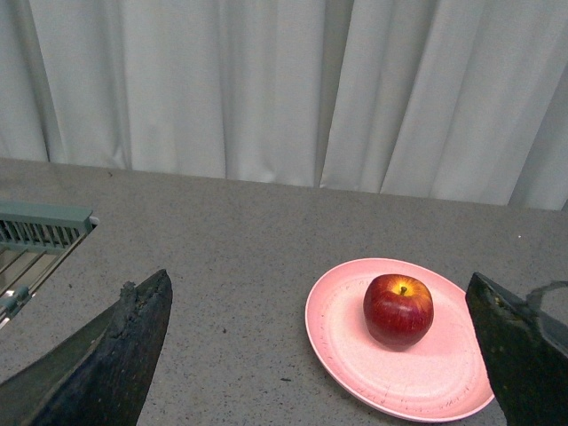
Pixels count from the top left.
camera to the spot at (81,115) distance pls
71.0 centimetres
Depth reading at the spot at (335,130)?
66.8 centimetres
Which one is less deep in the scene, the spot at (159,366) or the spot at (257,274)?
The spot at (159,366)
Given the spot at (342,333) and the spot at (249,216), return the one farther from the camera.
The spot at (249,216)
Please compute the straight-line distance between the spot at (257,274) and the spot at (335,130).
32.2 centimetres
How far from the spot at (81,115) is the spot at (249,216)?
41.0 centimetres
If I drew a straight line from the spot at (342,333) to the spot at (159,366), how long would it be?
21.1 centimetres
